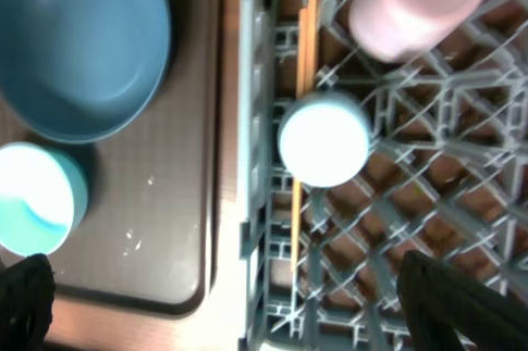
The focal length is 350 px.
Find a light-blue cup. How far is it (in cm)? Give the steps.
Position in the image: (323, 139)
Edge pixels: (278, 139), (370, 139)
Apparent size = 370 - 278 = 92 px
Actual size: about 5.8 cm
Depth = focal length * actual size / apparent size = 350 * 5.8 / 92 = 22.1 cm
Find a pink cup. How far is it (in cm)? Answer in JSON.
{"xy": [421, 4], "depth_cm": 20.6}
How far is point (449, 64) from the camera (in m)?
0.29
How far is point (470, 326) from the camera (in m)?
0.07
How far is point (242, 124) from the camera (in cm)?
24.9
